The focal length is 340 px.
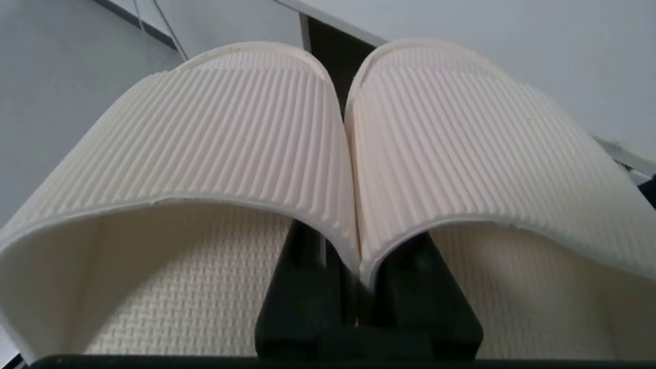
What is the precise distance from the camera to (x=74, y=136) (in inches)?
49.76

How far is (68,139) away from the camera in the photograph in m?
1.264

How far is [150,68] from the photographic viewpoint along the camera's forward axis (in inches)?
52.15

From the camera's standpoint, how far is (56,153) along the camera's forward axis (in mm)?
1238

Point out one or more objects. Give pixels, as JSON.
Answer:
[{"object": "slippers", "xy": [256, 144]}]
